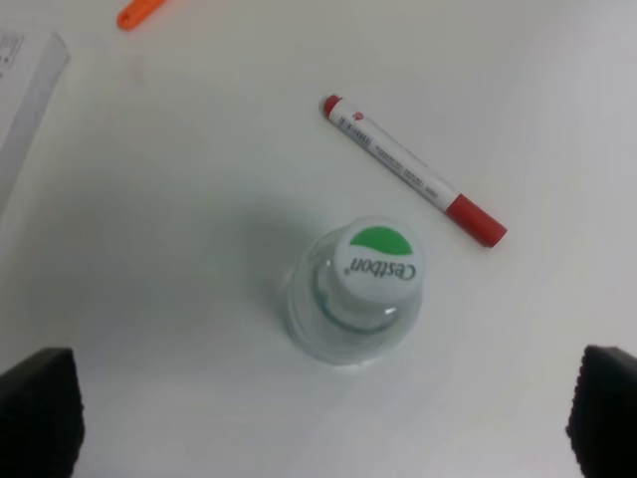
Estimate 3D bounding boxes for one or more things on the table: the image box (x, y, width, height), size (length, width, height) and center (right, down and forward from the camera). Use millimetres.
clear plastic water bottle: [287, 217, 137, 148], [45, 44, 178], [8, 36, 288] mm

